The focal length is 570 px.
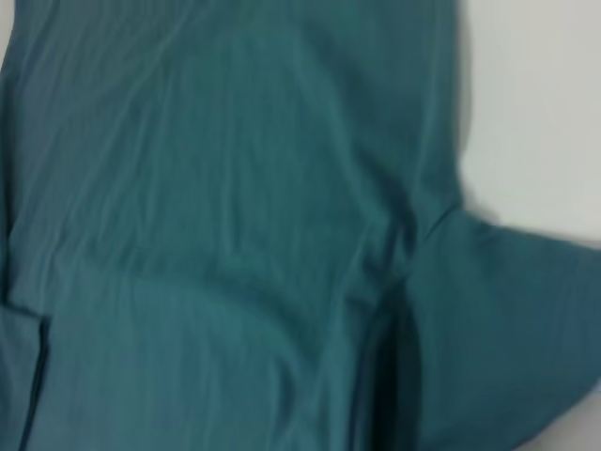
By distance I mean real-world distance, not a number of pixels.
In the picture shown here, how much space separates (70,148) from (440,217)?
0.38 metres

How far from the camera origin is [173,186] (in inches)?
15.94

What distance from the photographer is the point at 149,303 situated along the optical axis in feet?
1.25

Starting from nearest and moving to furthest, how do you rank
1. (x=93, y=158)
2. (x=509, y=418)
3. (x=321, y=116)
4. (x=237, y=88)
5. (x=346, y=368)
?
(x=509, y=418) < (x=346, y=368) < (x=321, y=116) < (x=237, y=88) < (x=93, y=158)

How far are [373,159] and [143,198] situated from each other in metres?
0.20

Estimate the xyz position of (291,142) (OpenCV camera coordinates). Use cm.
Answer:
(-0.9, -5.1, 34.3)

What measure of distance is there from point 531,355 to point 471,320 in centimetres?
2.8

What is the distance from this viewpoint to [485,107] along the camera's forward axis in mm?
269

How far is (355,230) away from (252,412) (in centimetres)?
11.1

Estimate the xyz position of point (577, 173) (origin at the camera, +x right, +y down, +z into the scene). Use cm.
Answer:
(11.1, -2.2, 23.5)

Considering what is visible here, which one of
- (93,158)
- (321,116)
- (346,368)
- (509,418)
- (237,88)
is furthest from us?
(93,158)

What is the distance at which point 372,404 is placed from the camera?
0.856 feet

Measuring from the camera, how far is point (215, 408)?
12.64 inches

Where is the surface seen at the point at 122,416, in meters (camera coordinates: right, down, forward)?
(-0.117, 0.121, 0.367)

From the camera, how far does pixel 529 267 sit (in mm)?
238

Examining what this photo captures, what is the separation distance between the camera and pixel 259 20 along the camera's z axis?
39.7 centimetres

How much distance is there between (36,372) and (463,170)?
35.5cm

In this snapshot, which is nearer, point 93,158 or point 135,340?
point 135,340

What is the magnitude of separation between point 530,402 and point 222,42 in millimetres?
318

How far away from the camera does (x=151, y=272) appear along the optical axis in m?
0.39

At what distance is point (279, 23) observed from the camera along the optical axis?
0.38 meters

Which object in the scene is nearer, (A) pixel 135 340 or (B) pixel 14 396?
(A) pixel 135 340

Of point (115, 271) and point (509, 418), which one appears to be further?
point (115, 271)
